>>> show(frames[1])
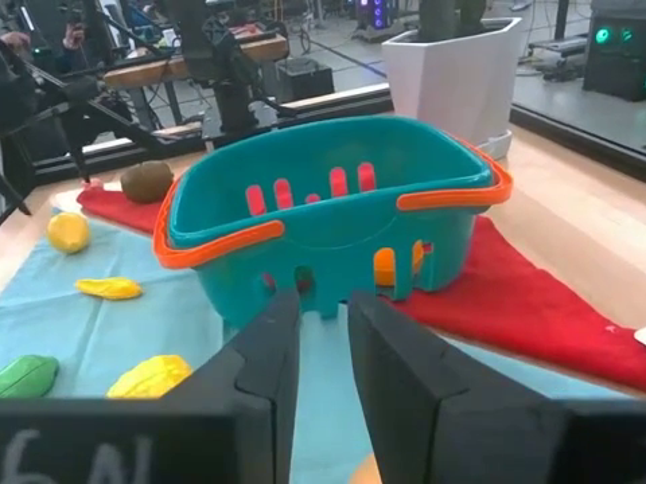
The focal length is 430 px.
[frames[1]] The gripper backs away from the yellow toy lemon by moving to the right.
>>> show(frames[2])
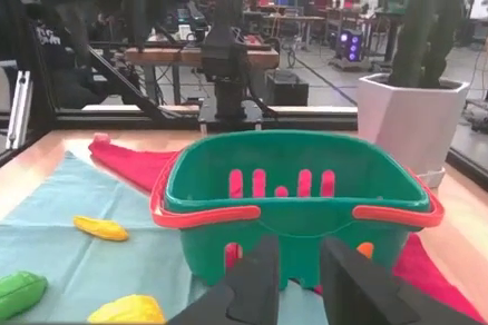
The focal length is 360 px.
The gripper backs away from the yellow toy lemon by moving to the right.
